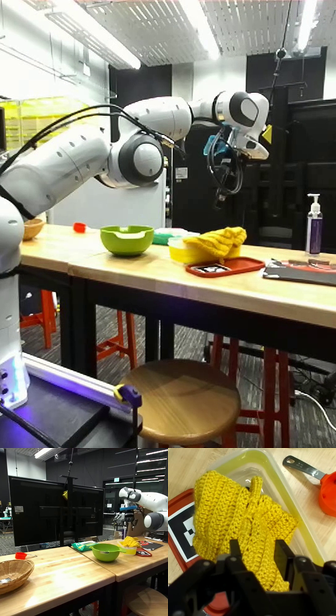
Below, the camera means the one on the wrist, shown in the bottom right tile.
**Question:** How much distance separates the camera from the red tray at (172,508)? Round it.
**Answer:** 34 cm or so.

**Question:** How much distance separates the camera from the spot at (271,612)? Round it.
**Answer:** 7 cm or so.

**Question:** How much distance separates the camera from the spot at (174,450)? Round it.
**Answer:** 34 cm or so.

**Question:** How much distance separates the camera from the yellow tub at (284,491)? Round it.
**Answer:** 29 cm or so.

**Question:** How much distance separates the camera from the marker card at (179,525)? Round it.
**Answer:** 34 cm or so.

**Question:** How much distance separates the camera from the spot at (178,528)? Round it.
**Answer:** 34 cm or so.

